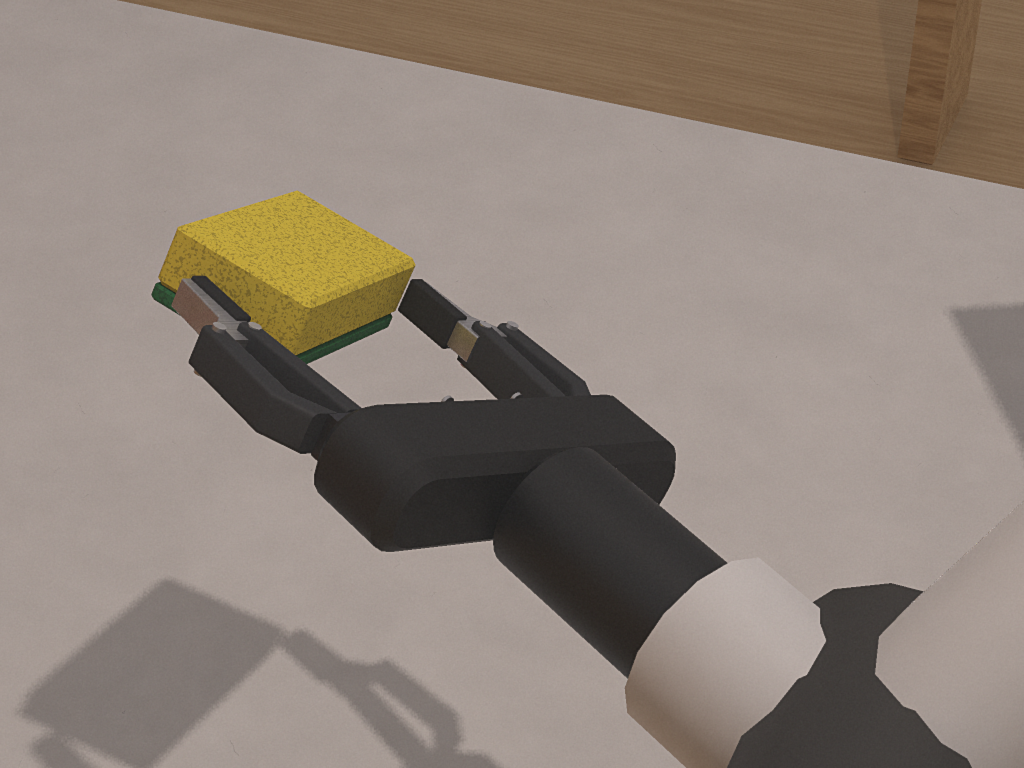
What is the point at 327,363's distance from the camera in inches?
46.26

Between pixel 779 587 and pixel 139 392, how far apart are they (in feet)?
1.843

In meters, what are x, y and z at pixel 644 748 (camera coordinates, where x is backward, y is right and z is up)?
(-0.953, 0.056, -0.154)

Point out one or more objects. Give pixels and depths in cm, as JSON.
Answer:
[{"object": "sponge", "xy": [293, 272], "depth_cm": 76.1}]

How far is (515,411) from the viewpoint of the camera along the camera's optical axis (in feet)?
2.390

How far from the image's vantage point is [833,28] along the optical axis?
10.715ft

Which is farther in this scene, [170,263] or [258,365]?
[170,263]

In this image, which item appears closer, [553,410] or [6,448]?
[553,410]

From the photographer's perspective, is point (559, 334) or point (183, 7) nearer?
point (559, 334)

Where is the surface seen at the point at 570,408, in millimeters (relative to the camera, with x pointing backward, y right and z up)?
(-750, 19, -8)

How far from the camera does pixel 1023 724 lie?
0.608 meters

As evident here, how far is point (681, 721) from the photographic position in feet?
2.130

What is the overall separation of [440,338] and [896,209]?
55.9cm

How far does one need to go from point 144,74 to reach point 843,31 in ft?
6.534

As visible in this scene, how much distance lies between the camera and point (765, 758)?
608mm

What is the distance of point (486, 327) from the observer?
0.807 metres

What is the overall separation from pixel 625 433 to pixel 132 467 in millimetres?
417

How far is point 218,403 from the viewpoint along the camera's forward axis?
3.758ft
